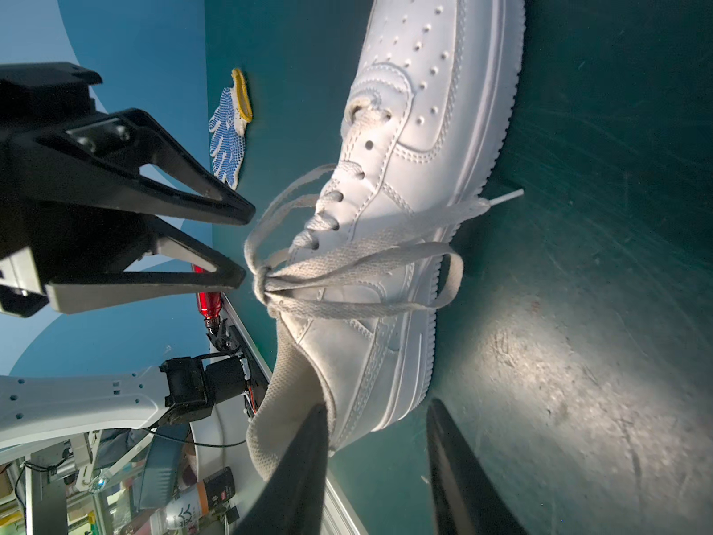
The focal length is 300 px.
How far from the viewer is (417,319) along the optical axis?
18.3 cm

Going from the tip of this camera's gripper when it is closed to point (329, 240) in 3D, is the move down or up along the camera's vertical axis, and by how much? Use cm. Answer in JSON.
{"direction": "up", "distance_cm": 5.6}

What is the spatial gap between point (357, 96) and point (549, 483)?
0.682 ft

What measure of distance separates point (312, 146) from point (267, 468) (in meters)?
0.250

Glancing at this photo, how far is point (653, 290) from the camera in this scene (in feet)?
0.374

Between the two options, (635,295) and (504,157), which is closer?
(635,295)

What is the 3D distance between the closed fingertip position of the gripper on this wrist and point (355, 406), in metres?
0.075

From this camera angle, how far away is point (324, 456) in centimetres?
9.2

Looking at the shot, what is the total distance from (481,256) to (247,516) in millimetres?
152

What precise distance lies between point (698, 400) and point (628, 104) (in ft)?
0.361

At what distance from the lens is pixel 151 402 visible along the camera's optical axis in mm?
439

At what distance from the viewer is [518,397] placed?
0.546 ft

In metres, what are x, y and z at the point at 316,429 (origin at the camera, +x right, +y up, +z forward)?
(-0.010, -0.040, 0.084)

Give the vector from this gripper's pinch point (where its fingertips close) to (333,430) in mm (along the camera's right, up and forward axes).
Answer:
(-16, -36, 68)

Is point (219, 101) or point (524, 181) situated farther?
point (219, 101)

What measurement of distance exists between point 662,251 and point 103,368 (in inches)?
37.72

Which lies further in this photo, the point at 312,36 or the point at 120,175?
the point at 312,36

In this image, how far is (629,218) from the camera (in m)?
0.116

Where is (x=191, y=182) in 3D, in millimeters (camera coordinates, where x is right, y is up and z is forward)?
(-85, 42, 158)

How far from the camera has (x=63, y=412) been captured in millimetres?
375

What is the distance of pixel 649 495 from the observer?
0.419ft

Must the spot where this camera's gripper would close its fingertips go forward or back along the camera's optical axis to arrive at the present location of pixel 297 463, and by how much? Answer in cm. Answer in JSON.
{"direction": "back", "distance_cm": 2.5}

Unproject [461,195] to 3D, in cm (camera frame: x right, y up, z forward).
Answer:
(5.4, 3.4, 14.8)

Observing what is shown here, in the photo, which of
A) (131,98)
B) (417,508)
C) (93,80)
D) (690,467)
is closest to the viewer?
(690,467)

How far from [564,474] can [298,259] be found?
16.8 centimetres

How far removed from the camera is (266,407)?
0.195 metres

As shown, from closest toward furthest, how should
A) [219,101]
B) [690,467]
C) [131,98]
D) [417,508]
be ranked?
[690,467]
[417,508]
[219,101]
[131,98]
